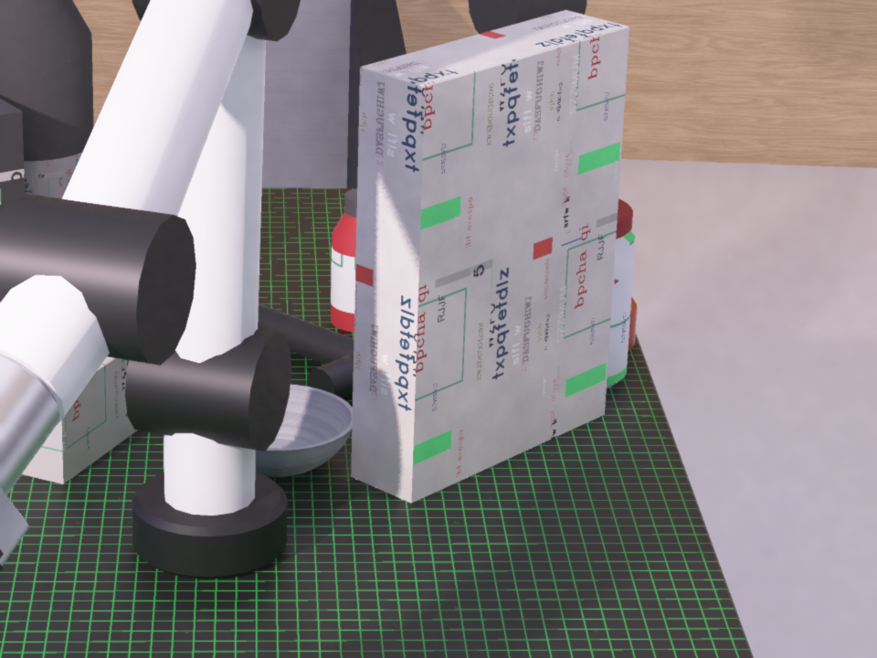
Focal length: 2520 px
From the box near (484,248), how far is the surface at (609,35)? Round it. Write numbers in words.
Seventeen centimetres
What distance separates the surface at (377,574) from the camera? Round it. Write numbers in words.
One hundred fifty-three centimetres
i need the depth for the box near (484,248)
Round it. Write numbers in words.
One hundred sixty centimetres
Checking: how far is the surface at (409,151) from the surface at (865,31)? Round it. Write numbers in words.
Two hundred ninety centimetres
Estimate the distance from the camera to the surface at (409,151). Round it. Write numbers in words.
One hundred fifty-four centimetres
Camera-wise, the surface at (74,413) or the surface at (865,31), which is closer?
The surface at (74,413)
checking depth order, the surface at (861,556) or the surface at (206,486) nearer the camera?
The surface at (206,486)
